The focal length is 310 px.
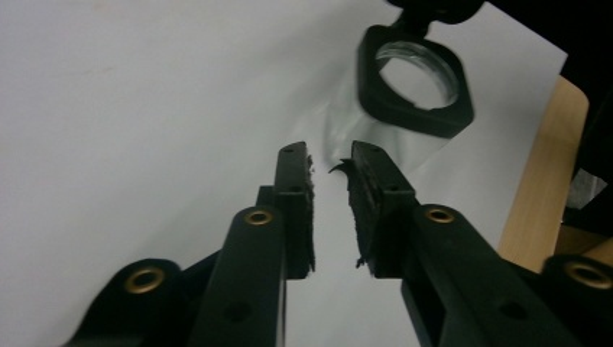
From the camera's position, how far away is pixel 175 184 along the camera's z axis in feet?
0.662

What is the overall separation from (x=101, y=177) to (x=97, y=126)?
0.039m

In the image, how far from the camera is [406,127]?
17.8 centimetres

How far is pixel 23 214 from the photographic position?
0.169 metres

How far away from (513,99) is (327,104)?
247mm

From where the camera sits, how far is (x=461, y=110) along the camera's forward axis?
0.186 m

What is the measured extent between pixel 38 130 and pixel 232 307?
216 mm

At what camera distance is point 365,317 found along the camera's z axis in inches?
7.66

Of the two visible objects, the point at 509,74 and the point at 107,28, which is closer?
the point at 107,28

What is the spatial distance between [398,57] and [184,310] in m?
0.204

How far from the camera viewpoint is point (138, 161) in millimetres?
202

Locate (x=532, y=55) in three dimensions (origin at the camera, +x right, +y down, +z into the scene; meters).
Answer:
(0.322, -0.166, 0.439)

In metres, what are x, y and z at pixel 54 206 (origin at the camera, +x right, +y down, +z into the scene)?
(-0.142, 0.019, 0.175)

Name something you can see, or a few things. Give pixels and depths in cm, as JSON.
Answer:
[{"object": "jar", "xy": [411, 81], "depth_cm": 32.8}]

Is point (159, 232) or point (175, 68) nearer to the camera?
point (159, 232)

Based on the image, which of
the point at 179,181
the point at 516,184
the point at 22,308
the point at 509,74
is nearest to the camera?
the point at 22,308

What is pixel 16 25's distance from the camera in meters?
0.227

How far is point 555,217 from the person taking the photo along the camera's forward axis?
300mm
